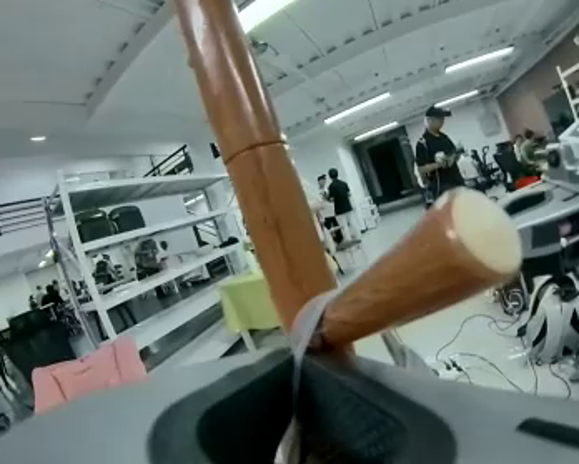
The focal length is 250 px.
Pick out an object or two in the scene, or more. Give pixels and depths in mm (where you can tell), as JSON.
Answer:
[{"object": "pole", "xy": [230, 85], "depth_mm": 107}, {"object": "peg", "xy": [423, 270]}, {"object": "cap", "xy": [306, 325]}]

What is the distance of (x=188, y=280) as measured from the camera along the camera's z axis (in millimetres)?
4881

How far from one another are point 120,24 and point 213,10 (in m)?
2.098

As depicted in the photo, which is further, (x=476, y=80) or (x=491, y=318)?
(x=476, y=80)

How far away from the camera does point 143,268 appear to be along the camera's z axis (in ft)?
14.492

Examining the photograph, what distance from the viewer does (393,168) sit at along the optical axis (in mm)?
4707

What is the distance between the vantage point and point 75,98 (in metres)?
1.724

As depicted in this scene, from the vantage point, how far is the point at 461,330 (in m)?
1.491

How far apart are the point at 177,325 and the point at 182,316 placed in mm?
174

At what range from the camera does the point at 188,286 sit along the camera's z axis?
15.921 ft

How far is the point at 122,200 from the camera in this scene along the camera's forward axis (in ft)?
6.837

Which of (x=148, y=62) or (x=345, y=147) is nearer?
(x=148, y=62)

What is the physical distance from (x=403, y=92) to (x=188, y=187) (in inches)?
168.28

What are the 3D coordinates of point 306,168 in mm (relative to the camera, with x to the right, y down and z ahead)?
(335, -1215, 4696)

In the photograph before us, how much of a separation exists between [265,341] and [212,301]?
662 mm

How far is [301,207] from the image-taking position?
0.117 meters

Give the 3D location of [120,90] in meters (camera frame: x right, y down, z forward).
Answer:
(-1.629, -1.360, 1.950)

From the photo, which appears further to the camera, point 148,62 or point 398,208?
point 398,208
